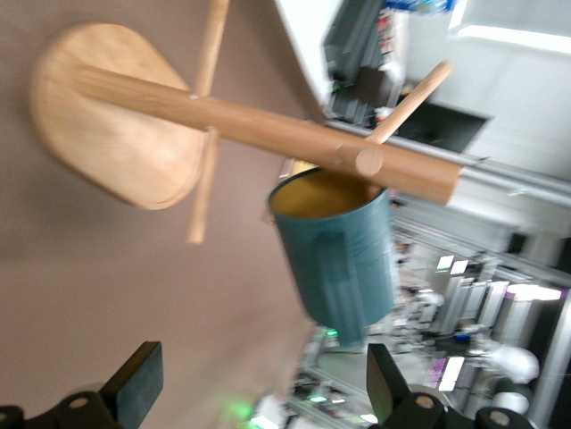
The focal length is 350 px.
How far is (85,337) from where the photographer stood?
376 mm

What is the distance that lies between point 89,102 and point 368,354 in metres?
0.284

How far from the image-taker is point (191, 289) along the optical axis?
1.827 feet

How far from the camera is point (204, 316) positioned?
63.8 centimetres

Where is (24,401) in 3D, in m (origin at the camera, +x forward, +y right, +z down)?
(0.332, -0.254, 0.177)

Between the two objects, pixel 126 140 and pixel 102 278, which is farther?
pixel 102 278

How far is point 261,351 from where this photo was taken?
1126 mm

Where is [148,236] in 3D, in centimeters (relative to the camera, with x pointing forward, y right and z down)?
(41.8, -16.9, 2.2)

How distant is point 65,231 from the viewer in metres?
0.312

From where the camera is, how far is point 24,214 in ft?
0.896

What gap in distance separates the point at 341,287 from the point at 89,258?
26.9 cm

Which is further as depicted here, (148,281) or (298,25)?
(298,25)

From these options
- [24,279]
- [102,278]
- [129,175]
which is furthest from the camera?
[102,278]

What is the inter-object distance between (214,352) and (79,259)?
477mm

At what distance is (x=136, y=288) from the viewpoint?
1.412 feet

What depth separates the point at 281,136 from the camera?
214 millimetres

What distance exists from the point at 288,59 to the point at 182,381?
0.615 m

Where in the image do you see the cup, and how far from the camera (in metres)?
(343,260), 0.207 metres
